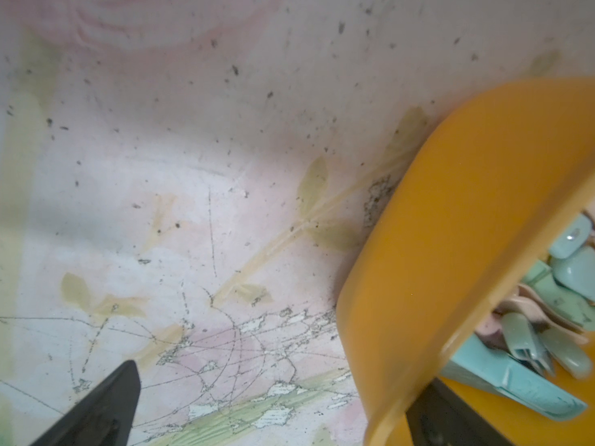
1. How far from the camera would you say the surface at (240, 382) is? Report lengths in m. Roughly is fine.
0.17
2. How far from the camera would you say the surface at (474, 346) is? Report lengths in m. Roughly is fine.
0.15
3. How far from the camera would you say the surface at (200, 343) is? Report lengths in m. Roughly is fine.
0.14
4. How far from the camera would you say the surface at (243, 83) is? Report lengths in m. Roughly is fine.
0.09
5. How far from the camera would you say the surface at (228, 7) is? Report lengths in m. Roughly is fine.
0.08
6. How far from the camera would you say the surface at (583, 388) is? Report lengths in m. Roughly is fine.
0.20
